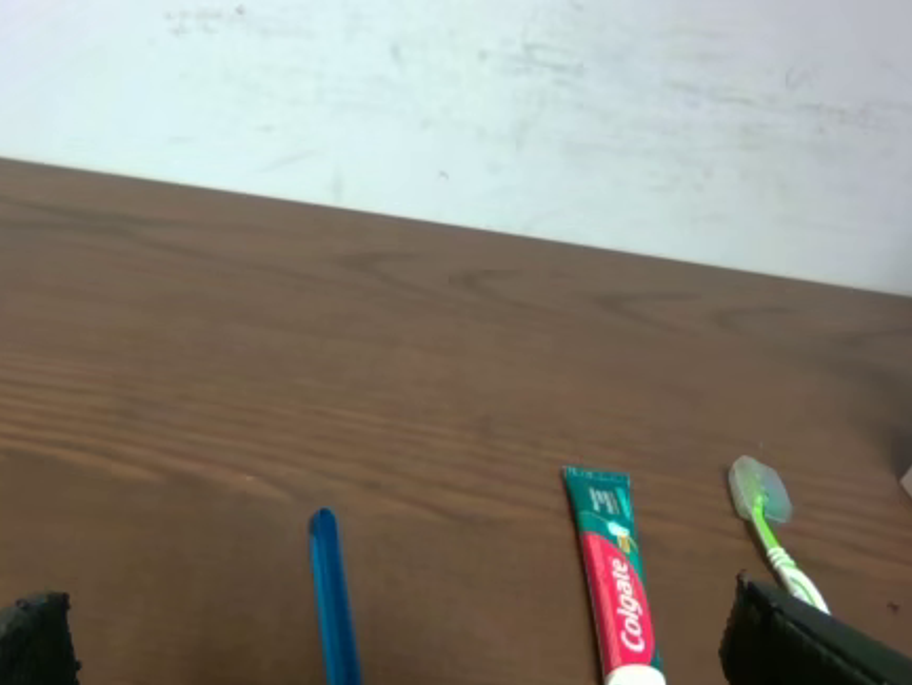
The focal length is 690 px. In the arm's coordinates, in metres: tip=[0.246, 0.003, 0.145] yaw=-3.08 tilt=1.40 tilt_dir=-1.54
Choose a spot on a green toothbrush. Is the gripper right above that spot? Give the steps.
Green toothbrush: pixel (763, 504)
Going straight down, the gripper lands: below the picture
Offset right in the picture ≈ 0.218 m
Offset up in the picture ≈ 0.187 m
Picture right, in the arm's axes = (cos(yaw), sin(yaw)) = (cos(-3.08), sin(-3.08)) = (-0.998, -0.062)
Picture up, in the arm's axes = (-sin(yaw), cos(yaw)) = (0.062, -0.998)
Move = offset right × picture right + offset up × picture up = 0.218 × (-0.998, -0.062) + 0.187 × (0.062, -0.998) = (-0.206, -0.200) m
Target = tip + move = (0.246, 0.003) + (-0.206, -0.200) = (0.040, -0.197) m
Length of the move = √((-0.206)² + (-0.200)²) = 0.287 m
Lined up (within 0.02 m)? 0.287 ≥ 0.02, so no
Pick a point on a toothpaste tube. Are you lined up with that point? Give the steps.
Toothpaste tube: pixel (599, 487)
Going straight down, the gripper lands: below the picture
Offset right in the picture ≈ 0.131 m
Offset up in the picture ≈ 0.187 m
Picture right, in the arm's axes = (cos(yaw), sin(yaw)) = (cos(-3.08), sin(-3.08)) = (-0.998, -0.062)
Picture up, in the arm's axes = (-sin(yaw), cos(yaw)) = (0.062, -0.998)
Move = offset right × picture right + offset up × picture up = 0.131 × (-0.998, -0.062) + 0.187 × (0.062, -0.998) = (-0.119, -0.195) m
Target = tip + move = (0.246, 0.003) + (-0.119, -0.195) = (0.127, -0.192) m
Length of the move = √((-0.119)² + (-0.195)²) = 0.228 m
Lined up (within 0.02 m)? 0.228 ≥ 0.02, so no
